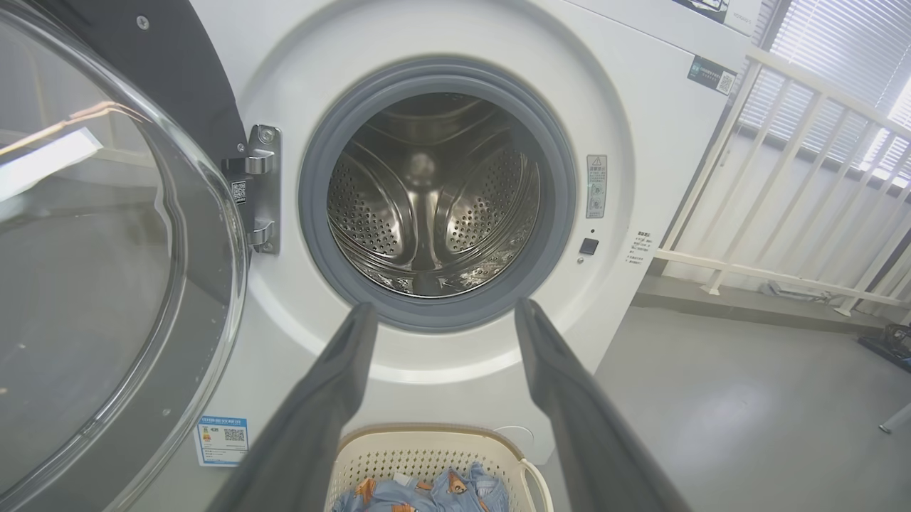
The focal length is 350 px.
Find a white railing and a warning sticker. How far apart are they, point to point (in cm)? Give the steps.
White railing: pixel (779, 230), depth ≈ 136.9 cm
Warning sticker: pixel (596, 158), depth ≈ 40.7 cm
Gap across the image ≈ 115.0 cm
Depth gap = 136.9 − 40.7 = 96.2 cm
Total distance = √(gap across the image² + depth gap²) = √(115.0² + 96.2²) = 149.9 cm
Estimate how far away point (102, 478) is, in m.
0.243
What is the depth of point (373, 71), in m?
0.333
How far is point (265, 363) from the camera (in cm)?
43.5
